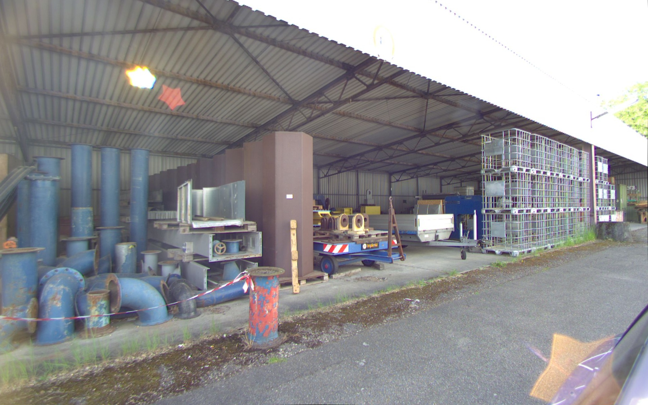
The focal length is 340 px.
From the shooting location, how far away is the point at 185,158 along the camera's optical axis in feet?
58.0

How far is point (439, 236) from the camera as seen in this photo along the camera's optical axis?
30.9ft

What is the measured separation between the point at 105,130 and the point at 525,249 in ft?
49.5

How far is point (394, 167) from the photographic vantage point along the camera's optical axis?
26.5 m

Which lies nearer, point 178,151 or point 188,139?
point 188,139

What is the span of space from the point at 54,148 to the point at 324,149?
12.6m

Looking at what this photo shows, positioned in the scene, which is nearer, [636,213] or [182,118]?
[182,118]

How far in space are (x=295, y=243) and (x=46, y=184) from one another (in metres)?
3.92

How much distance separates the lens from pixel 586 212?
46.9 ft

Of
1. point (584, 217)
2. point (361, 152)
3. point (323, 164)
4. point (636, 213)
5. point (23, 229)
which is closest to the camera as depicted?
point (23, 229)

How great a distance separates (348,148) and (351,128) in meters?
3.60

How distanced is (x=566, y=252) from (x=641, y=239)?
21.4ft

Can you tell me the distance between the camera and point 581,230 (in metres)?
12.7

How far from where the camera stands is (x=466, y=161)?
26.2 meters

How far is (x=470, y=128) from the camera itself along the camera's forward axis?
17.3 metres

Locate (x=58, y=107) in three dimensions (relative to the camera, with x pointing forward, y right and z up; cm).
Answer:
(1106, -861, 291)

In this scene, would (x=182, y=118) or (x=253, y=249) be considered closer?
(x=253, y=249)

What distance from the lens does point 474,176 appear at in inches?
1374

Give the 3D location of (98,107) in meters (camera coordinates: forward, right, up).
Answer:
(11.28, -7.46, 2.95)

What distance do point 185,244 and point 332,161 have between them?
17.1 meters

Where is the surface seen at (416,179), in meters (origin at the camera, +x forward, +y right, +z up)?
(29.99, 8.64, 1.67)

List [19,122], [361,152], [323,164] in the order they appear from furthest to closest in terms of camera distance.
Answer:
[323,164]
[361,152]
[19,122]

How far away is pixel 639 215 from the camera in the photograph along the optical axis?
26447 mm
